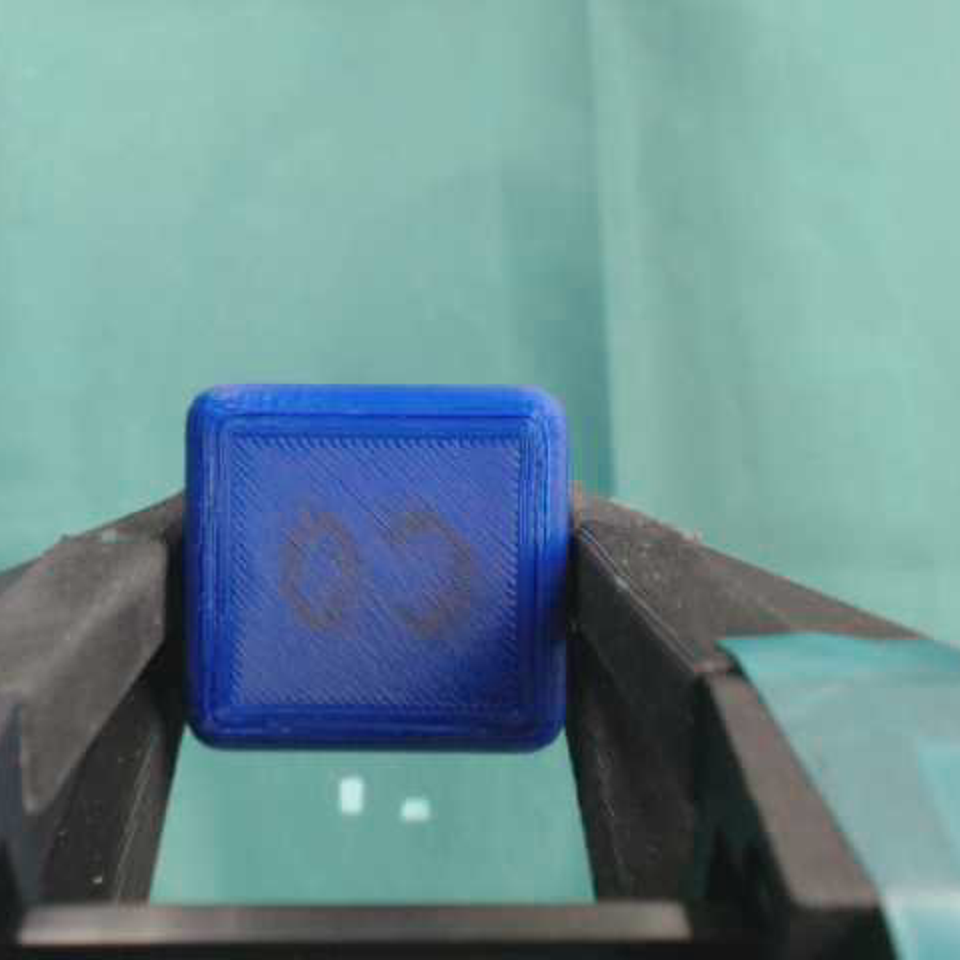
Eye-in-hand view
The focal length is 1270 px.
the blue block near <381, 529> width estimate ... 42 mm
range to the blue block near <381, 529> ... 140 mm
